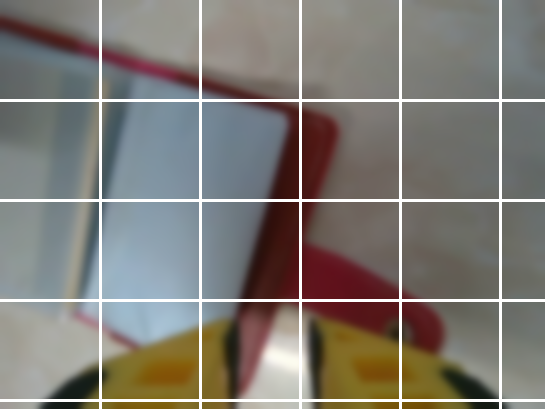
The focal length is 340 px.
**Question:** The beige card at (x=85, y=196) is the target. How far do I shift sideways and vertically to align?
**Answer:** left 0.068 meters / up 0.024 meters

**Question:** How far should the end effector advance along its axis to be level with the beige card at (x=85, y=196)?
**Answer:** 0.041 meters

